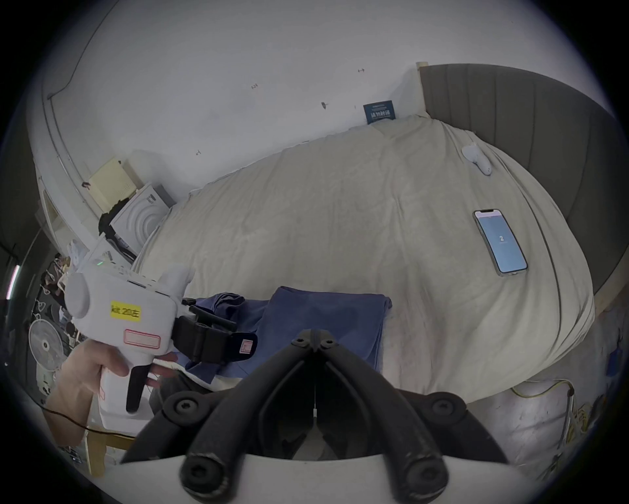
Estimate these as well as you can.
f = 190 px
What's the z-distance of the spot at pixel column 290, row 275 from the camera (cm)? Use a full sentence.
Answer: The spot at pixel column 290, row 275 appears at a camera distance of 34.8 centimetres.
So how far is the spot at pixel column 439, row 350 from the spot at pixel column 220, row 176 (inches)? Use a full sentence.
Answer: Taking depth into account, the spot at pixel column 439, row 350 and the spot at pixel column 220, row 176 are 62.2 inches apart.
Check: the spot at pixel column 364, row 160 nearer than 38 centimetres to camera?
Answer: no
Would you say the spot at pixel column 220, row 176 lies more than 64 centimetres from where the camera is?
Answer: yes
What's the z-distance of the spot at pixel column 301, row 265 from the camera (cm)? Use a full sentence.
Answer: From where the picture was taken, the spot at pixel column 301, row 265 is about 35.2 centimetres away.
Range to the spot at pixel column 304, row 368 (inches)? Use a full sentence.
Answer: The spot at pixel column 304, row 368 has a depth from the camera of 3.0 inches.
